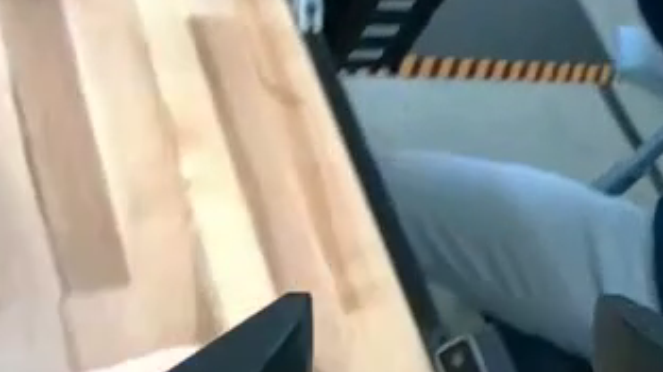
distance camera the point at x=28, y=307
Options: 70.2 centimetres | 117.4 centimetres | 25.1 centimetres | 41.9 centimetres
41.9 centimetres
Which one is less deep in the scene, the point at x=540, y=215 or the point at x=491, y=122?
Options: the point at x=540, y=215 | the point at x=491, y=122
the point at x=540, y=215
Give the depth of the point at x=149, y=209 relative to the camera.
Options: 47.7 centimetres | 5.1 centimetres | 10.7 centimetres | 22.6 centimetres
47.7 centimetres
